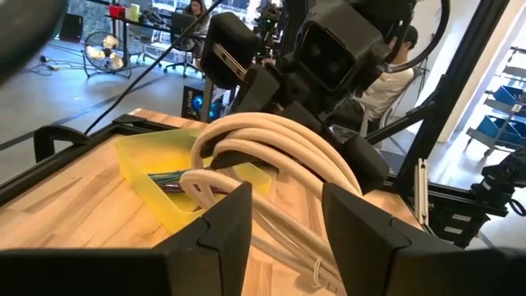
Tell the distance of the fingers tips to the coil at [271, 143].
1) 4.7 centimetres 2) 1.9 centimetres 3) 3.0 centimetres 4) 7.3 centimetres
1)
